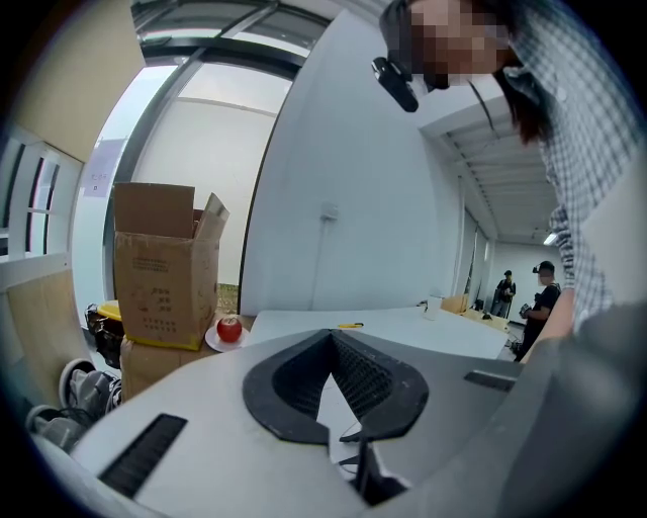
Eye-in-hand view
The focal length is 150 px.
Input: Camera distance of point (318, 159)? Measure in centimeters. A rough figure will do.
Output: 70cm
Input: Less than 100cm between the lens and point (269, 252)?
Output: Yes
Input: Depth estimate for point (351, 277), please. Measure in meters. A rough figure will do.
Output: 0.86m
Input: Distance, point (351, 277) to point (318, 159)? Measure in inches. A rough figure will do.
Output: 26in
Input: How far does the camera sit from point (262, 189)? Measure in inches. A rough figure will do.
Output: 24in
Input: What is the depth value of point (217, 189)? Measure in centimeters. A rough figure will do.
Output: 78cm
